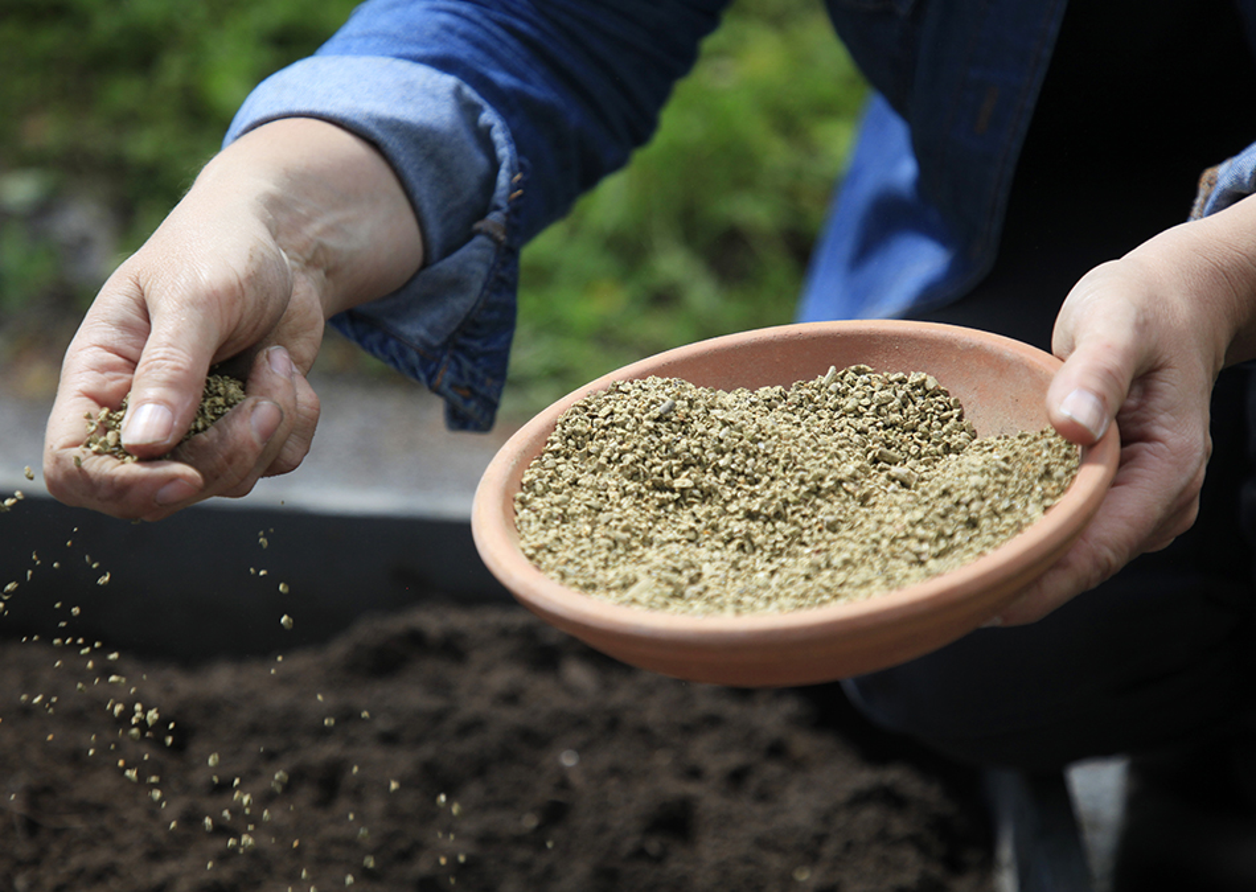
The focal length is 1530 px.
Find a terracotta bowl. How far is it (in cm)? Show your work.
Location: (832, 628)
Endpoints: (514, 591), (1112, 432)
Size in the image = √((1112 − 514)² + (591 − 432)²) = 619 px
Real size ≈ 19.6 cm
Distance = focal length × real size ÷ size in the image = 1530 × 19.6 ÷ 619 = 48.4 cm
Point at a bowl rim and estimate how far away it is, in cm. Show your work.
Location: (789, 621)
Endpoints: (477, 542), (1107, 489)
Size in the image = √((1107 − 477)² + (542 − 489)²) = 632 px
Real size ≈ 19.7 cm
Distance = focal length × real size ÷ size in the image = 1530 × 19.7 ÷ 632 = 47.7 cm
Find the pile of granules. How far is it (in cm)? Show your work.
Location: (776, 493)
Endpoints: (514, 505), (1074, 473)
Size in the image = √((1074 − 514)² + (505 − 473)²) = 561 px
Real size ≈ 19.5 cm
Distance = focal length × real size ÷ size in the image = 1530 × 19.5 ÷ 561 = 53.2 cm
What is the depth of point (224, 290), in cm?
53.4
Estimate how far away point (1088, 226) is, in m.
0.679
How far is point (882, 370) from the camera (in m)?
0.581
